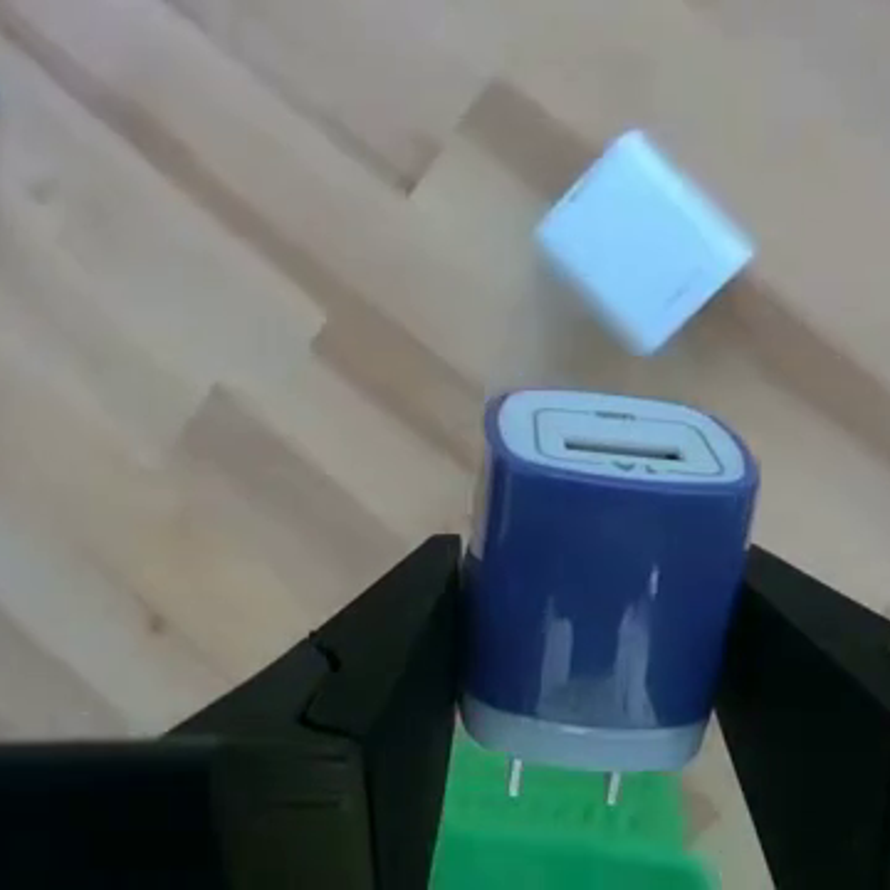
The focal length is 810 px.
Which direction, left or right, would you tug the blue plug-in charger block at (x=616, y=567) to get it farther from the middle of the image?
right

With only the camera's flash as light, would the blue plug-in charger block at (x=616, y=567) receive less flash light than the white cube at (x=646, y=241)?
no

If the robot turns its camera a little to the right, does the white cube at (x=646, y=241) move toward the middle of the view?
yes

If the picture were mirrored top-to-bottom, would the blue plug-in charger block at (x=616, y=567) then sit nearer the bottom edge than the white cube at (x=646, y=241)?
no

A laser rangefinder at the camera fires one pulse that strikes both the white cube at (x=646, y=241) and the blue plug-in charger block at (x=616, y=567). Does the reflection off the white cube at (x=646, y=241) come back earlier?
no

